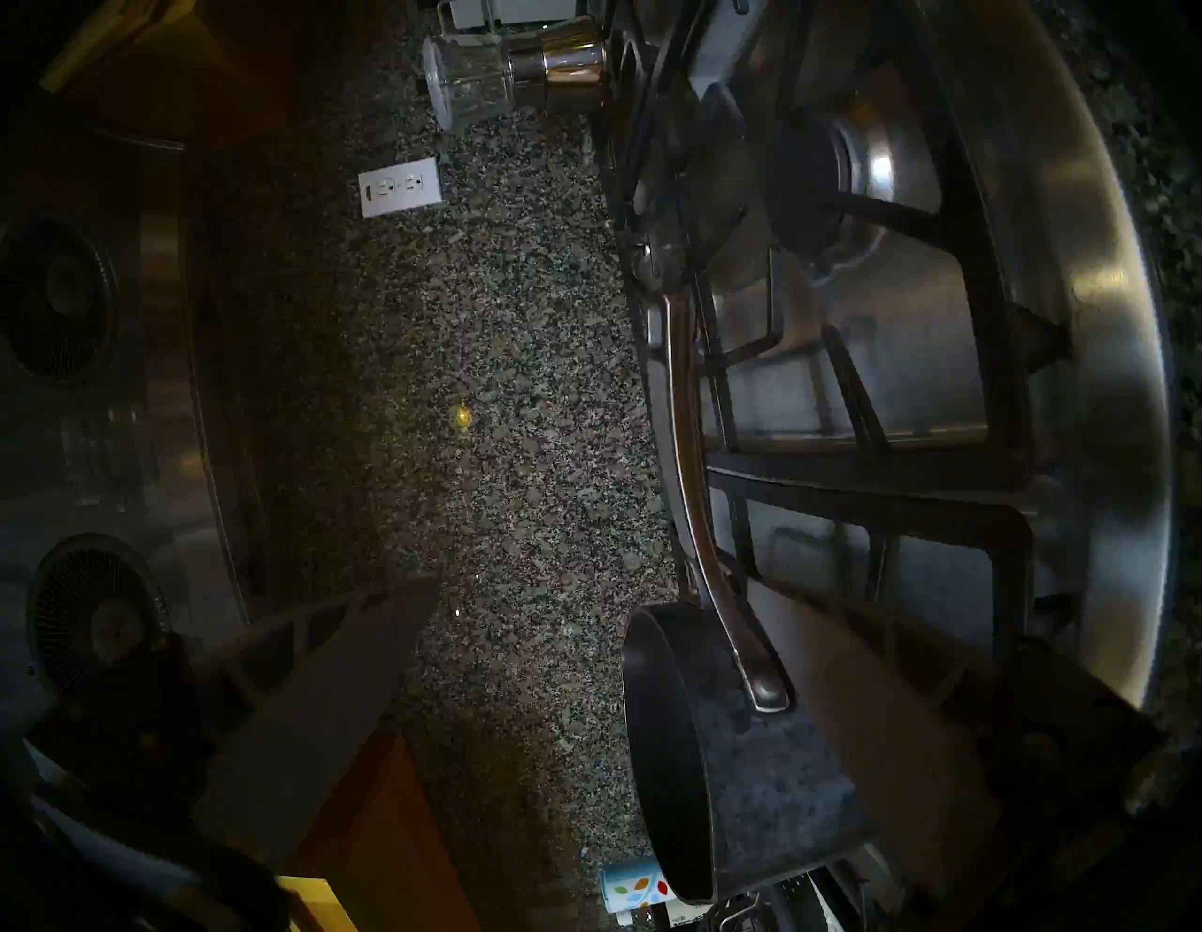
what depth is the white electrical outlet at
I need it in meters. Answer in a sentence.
The depth is 0.589 meters.
